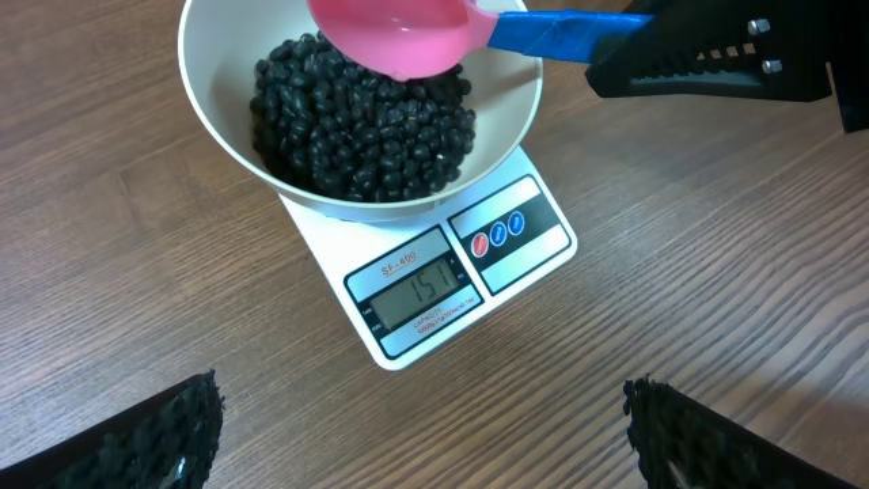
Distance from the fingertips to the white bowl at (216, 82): 19.8 cm.
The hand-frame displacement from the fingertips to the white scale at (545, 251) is 7.0 cm right, 5.6 cm down and 18.3 cm forward.
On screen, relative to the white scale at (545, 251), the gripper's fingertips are lower.
